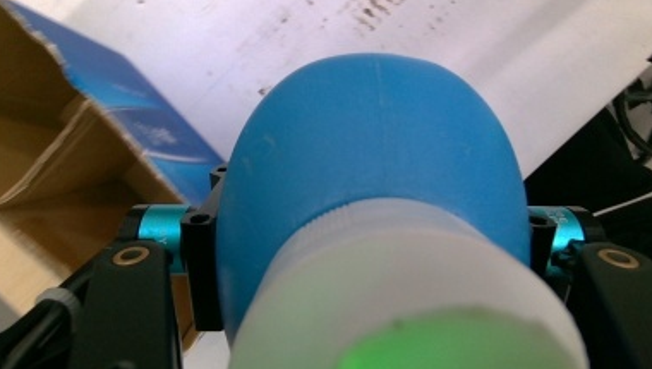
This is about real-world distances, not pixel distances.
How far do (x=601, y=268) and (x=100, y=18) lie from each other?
0.46 meters

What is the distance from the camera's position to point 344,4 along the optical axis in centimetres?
37.6

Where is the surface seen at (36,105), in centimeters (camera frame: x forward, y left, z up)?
(34.4, 27.5, 7.5)

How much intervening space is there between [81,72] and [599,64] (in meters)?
0.47

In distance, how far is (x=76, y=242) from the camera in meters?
0.27

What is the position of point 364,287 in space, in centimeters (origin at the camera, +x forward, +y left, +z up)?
(5.9, -0.6, -1.6)

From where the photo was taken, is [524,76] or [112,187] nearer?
[112,187]

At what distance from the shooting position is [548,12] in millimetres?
378

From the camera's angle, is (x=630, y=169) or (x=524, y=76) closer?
(x=524, y=76)

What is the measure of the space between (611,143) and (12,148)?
0.71 meters

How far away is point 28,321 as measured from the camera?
0.07m

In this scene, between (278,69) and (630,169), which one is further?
(630,169)

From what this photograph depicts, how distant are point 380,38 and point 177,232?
1.108 ft

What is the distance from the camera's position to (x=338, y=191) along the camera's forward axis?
84mm

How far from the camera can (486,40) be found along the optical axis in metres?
0.38

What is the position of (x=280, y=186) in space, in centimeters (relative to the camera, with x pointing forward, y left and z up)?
(8.8, 1.1, 0.0)

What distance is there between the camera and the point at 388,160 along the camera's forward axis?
0.09 meters

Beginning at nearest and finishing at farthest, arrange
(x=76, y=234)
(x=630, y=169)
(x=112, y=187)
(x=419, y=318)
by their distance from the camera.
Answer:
(x=419, y=318) < (x=76, y=234) < (x=112, y=187) < (x=630, y=169)

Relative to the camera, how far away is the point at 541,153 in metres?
0.40

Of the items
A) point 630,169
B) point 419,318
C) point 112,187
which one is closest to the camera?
point 419,318

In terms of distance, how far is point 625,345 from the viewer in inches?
2.48

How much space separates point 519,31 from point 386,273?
40.7cm

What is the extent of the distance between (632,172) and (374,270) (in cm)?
64.9
